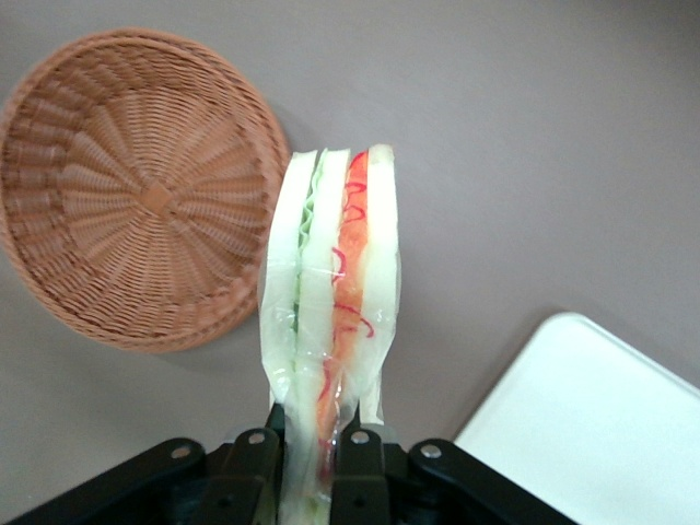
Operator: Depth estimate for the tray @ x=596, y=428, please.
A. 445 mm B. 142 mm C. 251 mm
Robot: A
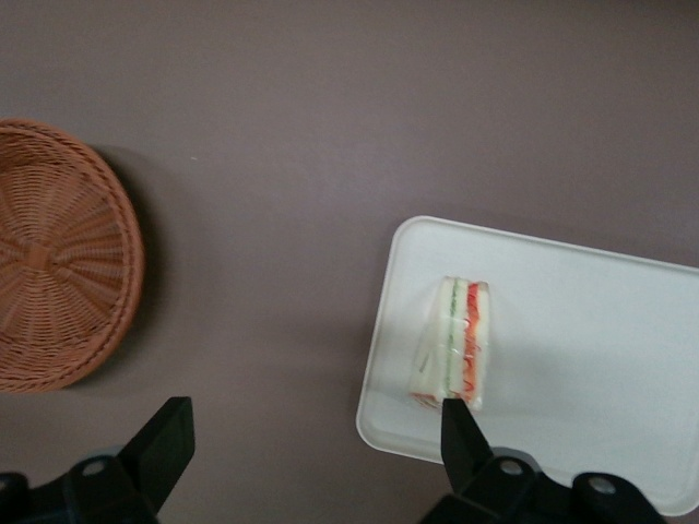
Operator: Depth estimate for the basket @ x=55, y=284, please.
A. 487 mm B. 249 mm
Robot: A
